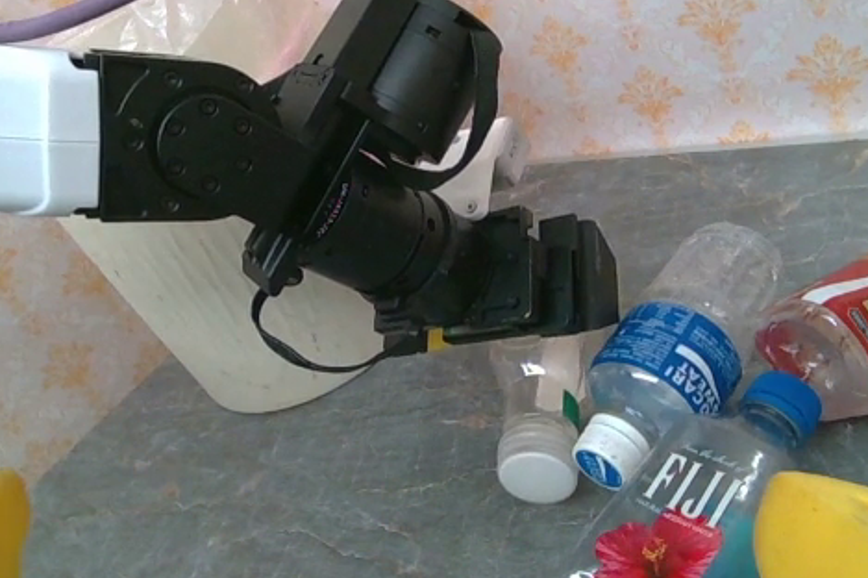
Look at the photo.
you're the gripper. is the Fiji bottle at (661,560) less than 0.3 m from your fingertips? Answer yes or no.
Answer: yes
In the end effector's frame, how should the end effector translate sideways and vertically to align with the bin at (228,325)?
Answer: left by 0.114 m, down by 0.204 m
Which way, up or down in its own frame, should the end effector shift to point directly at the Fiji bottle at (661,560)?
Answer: down
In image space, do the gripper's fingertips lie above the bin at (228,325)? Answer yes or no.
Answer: no
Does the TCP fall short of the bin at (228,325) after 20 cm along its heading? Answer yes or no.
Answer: yes
